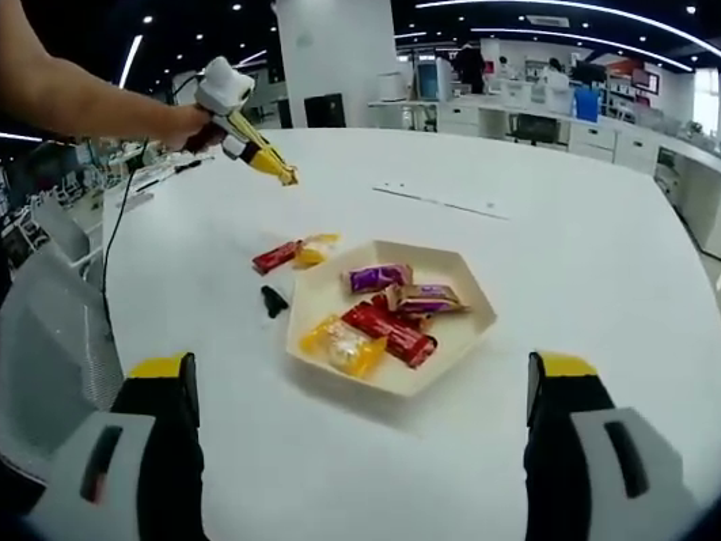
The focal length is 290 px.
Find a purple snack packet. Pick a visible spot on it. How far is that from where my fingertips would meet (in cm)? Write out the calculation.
Where the fingertips would meet: at (387, 347), depth ≈ 12.8 cm
Purple snack packet: at (370, 280), depth ≈ 32.2 cm
Forward = object depth − fingertip depth = 32.2 − 12.8 = 19.4 cm
Right of the fingertips ≈ -0.4 cm
Down from the fingertips ≈ 0.2 cm
Straight-line distance = √(forward² + right² + down²) = √(19.4² + (-0.4)² + 0.2²) = 19.4 cm
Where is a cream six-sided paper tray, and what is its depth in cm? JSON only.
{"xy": [321, 295], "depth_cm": 32.7}
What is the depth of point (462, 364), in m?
0.23
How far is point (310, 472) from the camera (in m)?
0.16
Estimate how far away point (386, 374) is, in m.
0.23
